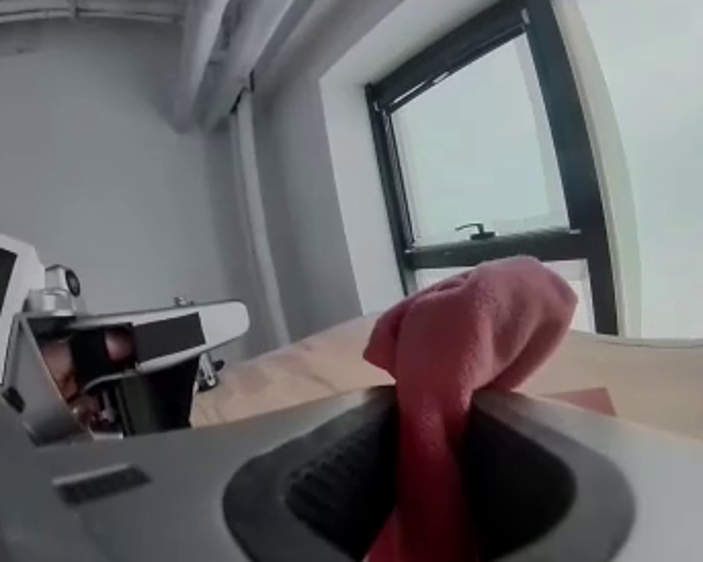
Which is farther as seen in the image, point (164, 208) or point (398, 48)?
point (164, 208)

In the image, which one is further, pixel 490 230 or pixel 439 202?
pixel 439 202

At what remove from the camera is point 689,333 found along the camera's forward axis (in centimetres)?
58.4

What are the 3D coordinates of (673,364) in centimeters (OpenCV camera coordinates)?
(50.7, 16.5, 33.6)

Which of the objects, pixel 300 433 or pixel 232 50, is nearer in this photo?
pixel 300 433

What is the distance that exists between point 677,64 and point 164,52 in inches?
113.59

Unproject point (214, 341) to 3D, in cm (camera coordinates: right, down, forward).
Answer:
(-8.1, 3.6, 18.6)

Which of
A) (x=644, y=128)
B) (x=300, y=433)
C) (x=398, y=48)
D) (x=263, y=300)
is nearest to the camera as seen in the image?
(x=300, y=433)

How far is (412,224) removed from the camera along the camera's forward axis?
1.46 meters

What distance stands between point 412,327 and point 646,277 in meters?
1.03

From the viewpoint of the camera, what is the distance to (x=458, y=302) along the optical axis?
95mm

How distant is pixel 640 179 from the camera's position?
61.0 cm

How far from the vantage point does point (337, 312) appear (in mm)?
1616

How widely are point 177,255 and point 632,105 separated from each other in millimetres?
2436

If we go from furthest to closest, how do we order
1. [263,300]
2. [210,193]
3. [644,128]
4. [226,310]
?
1. [210,193]
2. [263,300]
3. [644,128]
4. [226,310]

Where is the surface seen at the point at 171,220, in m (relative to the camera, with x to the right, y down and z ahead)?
(-1.198, -0.357, 1.977)

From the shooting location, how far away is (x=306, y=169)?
1.55 meters

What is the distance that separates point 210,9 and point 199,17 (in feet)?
0.26

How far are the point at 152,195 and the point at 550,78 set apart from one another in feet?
7.42

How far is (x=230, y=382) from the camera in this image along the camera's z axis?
0.88 meters

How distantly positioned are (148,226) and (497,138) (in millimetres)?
2077

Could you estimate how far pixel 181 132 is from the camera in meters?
1.96

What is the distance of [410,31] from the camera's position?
3.066 feet
